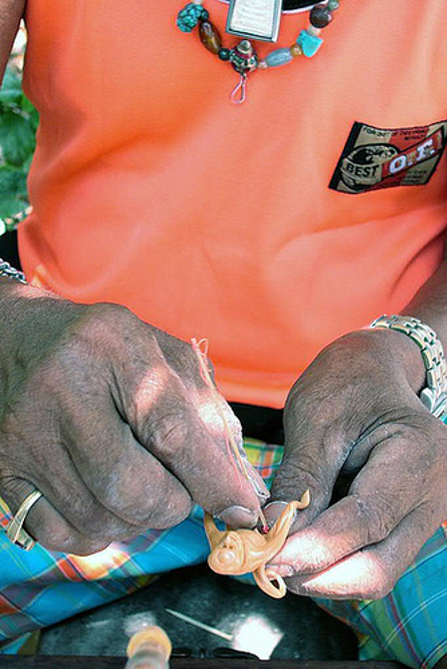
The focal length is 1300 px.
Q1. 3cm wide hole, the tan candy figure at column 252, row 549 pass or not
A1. No.

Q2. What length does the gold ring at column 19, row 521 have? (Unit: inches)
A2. ~0.9in.

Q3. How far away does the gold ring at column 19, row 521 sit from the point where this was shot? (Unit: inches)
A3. ~19.4in.

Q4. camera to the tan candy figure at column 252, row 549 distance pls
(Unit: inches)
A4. ~19.1in.

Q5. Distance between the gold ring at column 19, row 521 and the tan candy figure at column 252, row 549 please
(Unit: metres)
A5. ~0.089m.

